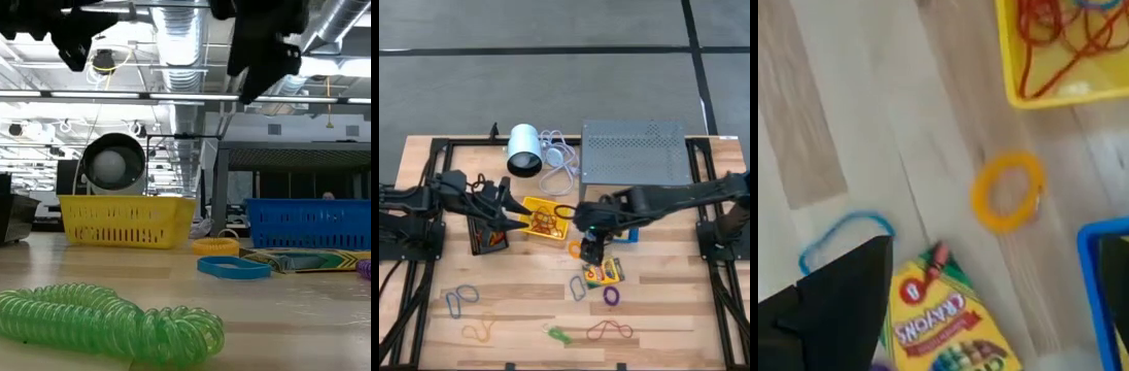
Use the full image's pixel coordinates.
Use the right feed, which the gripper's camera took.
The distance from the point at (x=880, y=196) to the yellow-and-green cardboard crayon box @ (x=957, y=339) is 11 cm.
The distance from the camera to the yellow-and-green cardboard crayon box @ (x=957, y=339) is 26 cm.
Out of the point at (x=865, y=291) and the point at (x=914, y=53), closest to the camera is the point at (x=865, y=291).
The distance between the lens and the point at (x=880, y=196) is 29 cm.
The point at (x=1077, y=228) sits 26 cm from the camera.
